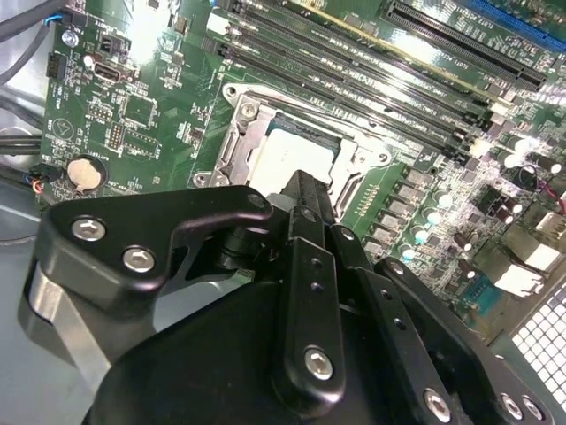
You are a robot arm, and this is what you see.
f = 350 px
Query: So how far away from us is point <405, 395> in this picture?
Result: Roughly 0.065 meters.
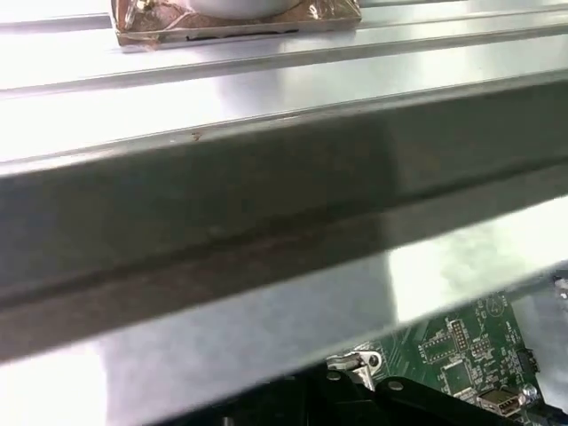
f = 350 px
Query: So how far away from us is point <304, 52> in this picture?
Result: Roughly 0.230 meters.
